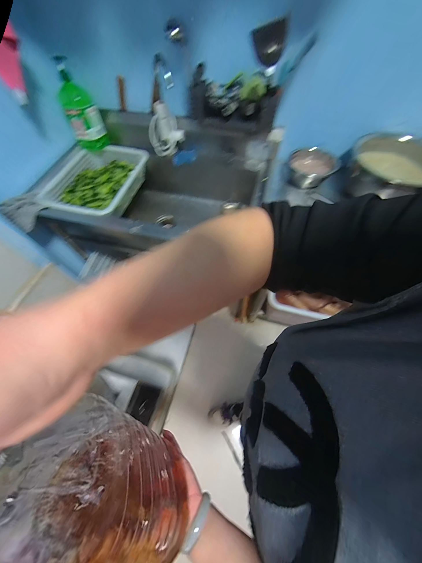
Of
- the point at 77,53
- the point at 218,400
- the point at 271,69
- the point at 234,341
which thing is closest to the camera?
the point at 271,69

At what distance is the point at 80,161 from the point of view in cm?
108.0

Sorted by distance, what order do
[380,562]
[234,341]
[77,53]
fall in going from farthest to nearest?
1. [234,341]
2. [77,53]
3. [380,562]

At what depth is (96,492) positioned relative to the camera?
10.58 inches

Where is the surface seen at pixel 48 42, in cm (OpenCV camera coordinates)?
(-65.4, -95.9, 81.5)

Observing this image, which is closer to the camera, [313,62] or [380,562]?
[380,562]

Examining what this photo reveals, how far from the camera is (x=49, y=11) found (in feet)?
2.46

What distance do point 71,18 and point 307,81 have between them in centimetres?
92.3

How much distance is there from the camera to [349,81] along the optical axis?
1.731 feet

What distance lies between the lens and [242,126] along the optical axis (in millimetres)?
868

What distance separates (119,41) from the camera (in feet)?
2.58

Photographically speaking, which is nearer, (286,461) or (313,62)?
(286,461)

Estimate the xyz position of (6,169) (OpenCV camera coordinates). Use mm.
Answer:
(-892, -489, 885)

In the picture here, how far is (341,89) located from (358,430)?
80.3 cm

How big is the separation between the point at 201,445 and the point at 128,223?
1.26 m

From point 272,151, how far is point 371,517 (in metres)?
1.14

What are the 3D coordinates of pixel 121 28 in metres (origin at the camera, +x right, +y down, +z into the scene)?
(-0.332, -0.937, 0.752)

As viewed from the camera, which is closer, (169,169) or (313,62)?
(313,62)

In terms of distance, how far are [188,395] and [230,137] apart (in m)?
1.44

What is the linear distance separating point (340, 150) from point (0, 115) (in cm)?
145.6

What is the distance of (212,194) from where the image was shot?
1095mm

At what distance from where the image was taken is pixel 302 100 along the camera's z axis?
2.087ft

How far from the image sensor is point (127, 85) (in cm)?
91.8
